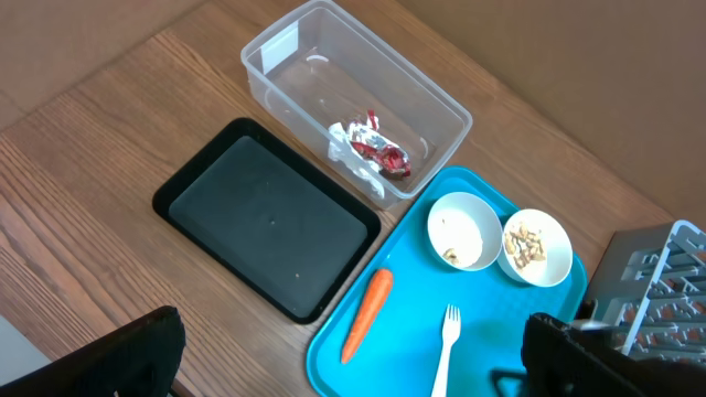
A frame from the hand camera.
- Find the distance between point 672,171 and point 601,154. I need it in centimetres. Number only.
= 10.9
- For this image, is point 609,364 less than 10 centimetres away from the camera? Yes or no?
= yes
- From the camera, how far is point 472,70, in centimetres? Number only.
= 70.5
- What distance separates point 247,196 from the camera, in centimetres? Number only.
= 52.9
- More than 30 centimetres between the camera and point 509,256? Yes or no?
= yes
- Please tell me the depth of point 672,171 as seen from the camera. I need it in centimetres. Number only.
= 62.6
